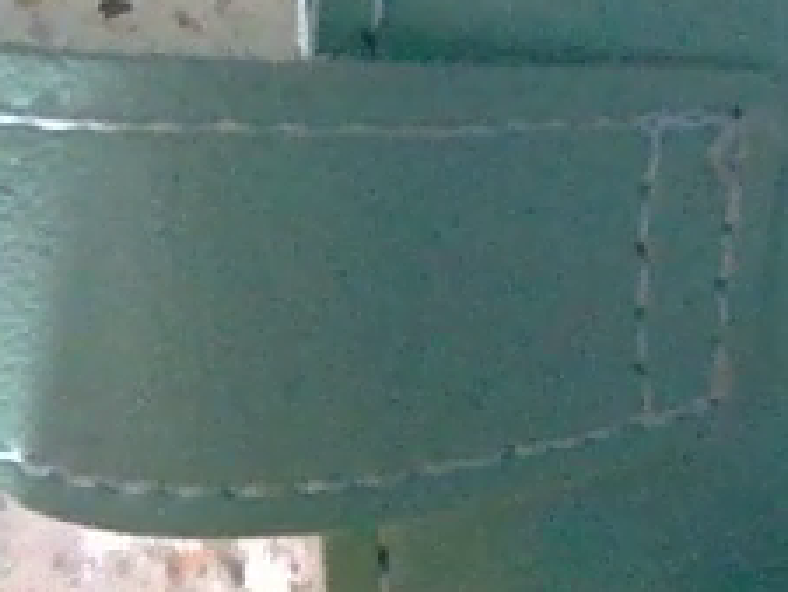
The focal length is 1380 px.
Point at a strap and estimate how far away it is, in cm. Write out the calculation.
Location: (180, 299)
Edges: (168, 529), (197, 61)
Span in the image = √((197 − 168)² + (529 − 61)²) = 469 px
Physical span ≈ 2.1 cm
Distance from the camera = focal length × physical span / span in the image = 1380 × 2.1 / 469 = 6.2 cm
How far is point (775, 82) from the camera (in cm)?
7.5
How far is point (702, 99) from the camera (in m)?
0.070
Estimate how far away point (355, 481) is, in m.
0.063
